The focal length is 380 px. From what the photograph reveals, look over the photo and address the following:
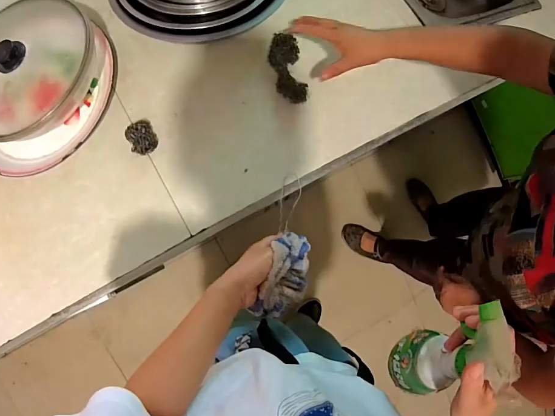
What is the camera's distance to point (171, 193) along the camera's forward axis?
0.629 m

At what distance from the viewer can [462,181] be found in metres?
1.419

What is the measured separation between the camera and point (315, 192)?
1.461 meters

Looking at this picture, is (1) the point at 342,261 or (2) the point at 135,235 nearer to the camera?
(2) the point at 135,235

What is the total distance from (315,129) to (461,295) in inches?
16.70

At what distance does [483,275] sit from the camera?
0.708 metres

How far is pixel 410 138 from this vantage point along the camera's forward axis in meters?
1.494

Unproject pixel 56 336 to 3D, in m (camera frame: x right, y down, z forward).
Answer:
(-0.913, 0.523, 1.295)

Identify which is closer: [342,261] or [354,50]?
[354,50]

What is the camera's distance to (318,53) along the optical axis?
26.80 inches

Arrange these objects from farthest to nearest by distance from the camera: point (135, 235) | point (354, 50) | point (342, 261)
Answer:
point (342, 261) → point (135, 235) → point (354, 50)

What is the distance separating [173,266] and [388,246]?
31.90 inches

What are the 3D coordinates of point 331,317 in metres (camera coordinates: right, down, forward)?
(0.220, 0.421, 1.418)

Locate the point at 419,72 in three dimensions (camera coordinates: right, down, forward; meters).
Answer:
(0.304, -0.287, 0.710)

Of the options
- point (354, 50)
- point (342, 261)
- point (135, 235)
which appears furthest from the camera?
point (342, 261)

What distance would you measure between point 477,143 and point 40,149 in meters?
1.681

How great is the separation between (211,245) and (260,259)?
946mm

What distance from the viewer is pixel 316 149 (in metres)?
0.663

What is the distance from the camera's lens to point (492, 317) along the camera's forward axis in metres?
0.267

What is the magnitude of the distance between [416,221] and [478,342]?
120.1 cm

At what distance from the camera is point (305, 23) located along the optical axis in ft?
1.977

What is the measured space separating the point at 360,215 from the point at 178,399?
1184 mm
